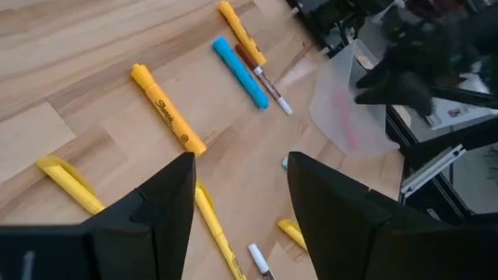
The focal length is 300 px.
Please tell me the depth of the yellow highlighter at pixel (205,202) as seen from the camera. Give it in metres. 0.312
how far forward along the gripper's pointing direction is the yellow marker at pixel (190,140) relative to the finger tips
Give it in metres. 0.202
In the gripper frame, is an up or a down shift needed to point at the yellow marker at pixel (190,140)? down
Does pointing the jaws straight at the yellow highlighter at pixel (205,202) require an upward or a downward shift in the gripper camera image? down
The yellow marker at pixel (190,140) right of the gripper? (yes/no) No
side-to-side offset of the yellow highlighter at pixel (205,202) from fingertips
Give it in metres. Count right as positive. -0.022
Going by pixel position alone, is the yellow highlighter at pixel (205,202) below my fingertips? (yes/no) Yes
